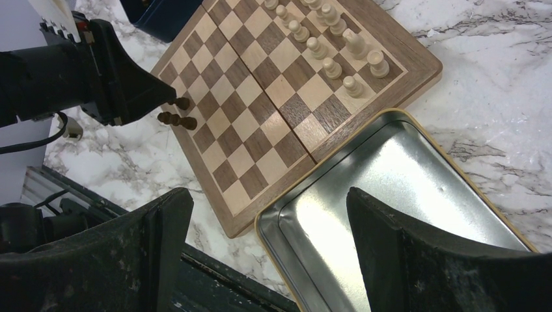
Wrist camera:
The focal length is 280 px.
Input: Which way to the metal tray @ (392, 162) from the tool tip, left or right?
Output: right
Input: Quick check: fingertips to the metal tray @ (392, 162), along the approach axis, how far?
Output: 9.2 centimetres
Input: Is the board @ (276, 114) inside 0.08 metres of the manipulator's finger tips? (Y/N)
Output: N
